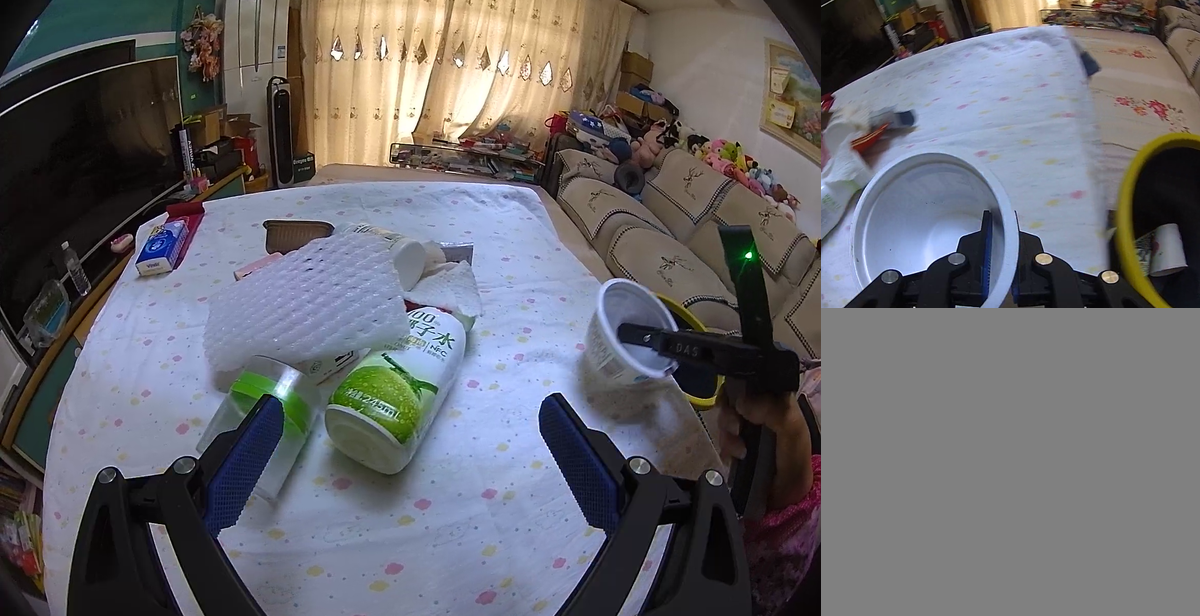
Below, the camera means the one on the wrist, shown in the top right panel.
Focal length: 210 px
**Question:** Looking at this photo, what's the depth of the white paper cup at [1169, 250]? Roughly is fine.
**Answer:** Approx. 26 centimetres.

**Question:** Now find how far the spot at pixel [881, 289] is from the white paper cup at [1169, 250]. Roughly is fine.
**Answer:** Approx. 39 centimetres.

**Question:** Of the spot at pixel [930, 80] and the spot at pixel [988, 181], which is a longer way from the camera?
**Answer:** The spot at pixel [930, 80].

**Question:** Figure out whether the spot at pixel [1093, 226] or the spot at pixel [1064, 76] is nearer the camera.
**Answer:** The spot at pixel [1093, 226].

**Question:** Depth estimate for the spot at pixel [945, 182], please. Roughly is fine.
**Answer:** Approx. 11 centimetres.

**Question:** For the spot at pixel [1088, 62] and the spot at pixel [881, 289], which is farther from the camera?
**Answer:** The spot at pixel [1088, 62].

